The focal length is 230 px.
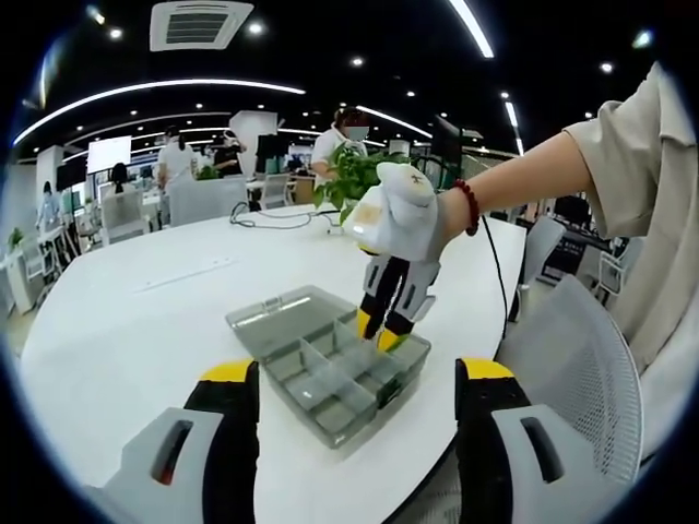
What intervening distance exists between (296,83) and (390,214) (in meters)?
4.957

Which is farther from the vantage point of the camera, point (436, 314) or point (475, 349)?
point (436, 314)

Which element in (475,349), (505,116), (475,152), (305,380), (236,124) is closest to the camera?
(305,380)

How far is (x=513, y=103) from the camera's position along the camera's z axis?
9.620ft

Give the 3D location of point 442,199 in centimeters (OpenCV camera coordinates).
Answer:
(8.2, -5.7, 19.8)

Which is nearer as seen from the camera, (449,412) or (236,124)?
(449,412)

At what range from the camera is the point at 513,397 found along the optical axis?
63 millimetres

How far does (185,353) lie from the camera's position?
0.783 ft

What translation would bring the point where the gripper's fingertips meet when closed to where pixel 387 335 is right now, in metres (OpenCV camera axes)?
(0.031, 0.021, 0.119)

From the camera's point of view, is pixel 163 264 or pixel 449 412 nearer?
pixel 449 412

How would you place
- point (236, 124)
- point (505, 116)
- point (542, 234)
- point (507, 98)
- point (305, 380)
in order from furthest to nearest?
point (236, 124) → point (505, 116) → point (507, 98) → point (542, 234) → point (305, 380)

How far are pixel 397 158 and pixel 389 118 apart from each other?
212.26 inches

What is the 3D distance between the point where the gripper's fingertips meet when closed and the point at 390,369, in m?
0.134

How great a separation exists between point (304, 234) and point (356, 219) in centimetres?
61.9

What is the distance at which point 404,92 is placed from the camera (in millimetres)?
3822

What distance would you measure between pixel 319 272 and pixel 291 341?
261 mm

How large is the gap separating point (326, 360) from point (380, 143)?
20.436 ft

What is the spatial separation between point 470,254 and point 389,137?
5.692 meters

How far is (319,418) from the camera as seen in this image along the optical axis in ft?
0.639

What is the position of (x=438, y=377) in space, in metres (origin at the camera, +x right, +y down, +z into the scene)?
(0.106, 0.148, 0.253)

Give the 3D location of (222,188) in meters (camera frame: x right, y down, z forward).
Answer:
(-0.704, -0.386, 1.034)

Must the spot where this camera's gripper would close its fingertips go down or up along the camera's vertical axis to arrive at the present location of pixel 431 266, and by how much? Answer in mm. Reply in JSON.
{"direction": "up", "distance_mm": 53}

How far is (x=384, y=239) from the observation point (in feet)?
0.562

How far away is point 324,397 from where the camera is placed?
8.70 inches

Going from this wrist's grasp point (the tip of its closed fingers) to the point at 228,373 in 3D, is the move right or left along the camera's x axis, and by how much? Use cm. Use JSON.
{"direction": "left", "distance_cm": 6.1}

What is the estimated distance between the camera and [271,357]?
0.739 feet

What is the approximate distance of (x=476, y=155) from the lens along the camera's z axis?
489.6 cm
